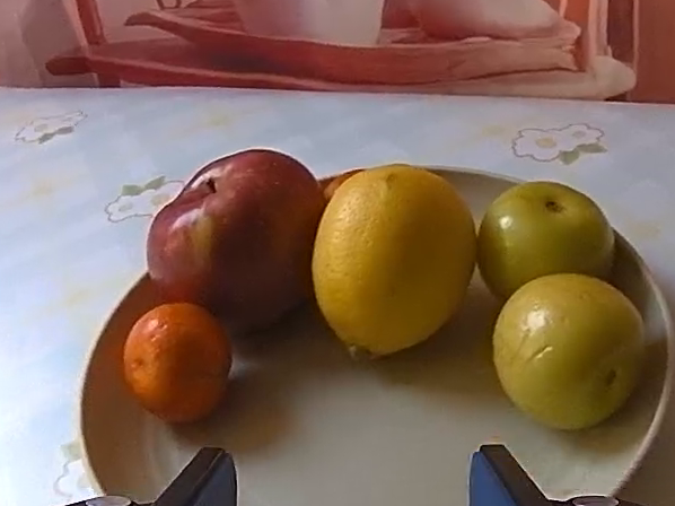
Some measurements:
**Question:** If the image were spun half a turn in its own plane, would the green round fruit @ column 563, row 336 lie to the left or right of the apple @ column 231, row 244?
**Answer:** left

**Question:** Which horizontal direction in the image must a gripper holding the apple go to deliver it to the green round fruit @ column 563, row 336, right or left?
**Answer:** right

